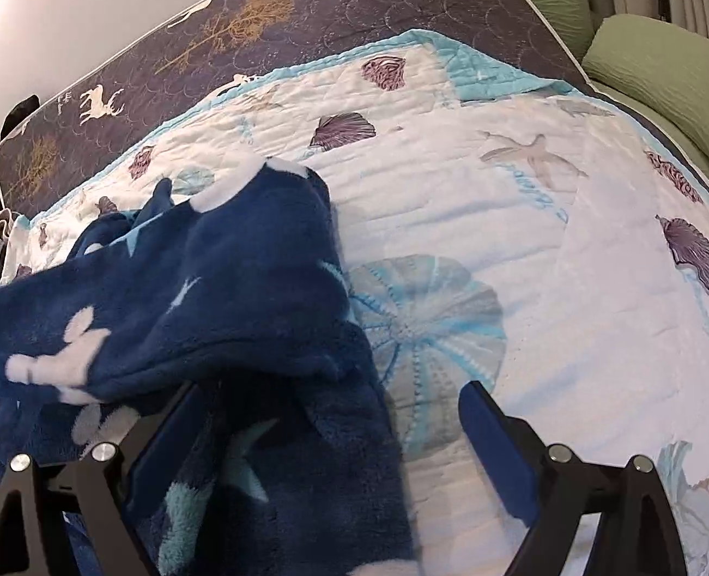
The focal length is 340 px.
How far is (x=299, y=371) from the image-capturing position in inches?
4.66

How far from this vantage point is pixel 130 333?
13.5 cm

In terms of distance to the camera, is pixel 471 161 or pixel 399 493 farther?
pixel 471 161

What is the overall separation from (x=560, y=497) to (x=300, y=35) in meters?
0.89

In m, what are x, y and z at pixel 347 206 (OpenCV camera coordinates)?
(-0.005, -0.061, 0.244)

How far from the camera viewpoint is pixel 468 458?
10.9 centimetres

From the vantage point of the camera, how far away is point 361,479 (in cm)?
9.4

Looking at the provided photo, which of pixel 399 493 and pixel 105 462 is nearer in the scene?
pixel 105 462

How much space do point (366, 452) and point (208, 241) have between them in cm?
13.3

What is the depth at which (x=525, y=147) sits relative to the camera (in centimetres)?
27.5

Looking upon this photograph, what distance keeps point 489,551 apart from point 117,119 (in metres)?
1.19

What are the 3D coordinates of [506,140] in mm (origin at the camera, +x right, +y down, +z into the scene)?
(154, -146, 287)

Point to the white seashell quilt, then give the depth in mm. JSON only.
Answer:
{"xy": [576, 283], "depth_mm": 157}

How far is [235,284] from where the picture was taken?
14.1cm

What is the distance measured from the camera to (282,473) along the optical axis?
102 mm

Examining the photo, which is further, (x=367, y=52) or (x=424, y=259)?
(x=367, y=52)

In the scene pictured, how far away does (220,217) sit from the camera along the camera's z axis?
0.592 feet

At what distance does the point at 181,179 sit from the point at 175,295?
1.762ft
